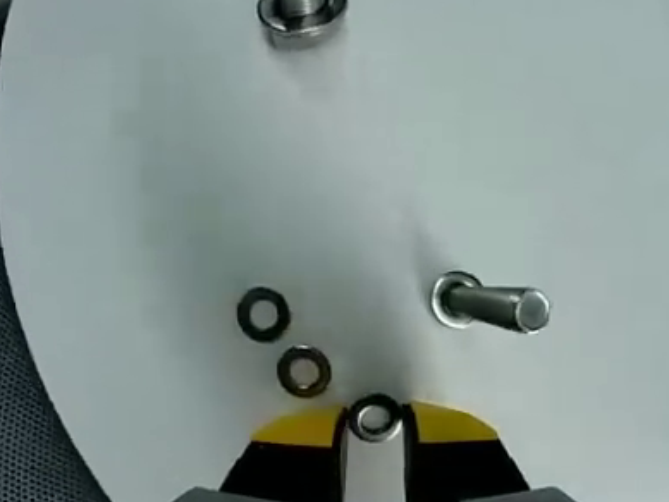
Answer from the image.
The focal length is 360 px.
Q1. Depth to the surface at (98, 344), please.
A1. Approx. 0.131 m.

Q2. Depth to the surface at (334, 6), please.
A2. Approx. 0.121 m.

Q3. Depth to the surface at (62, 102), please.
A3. Approx. 0.142 m.

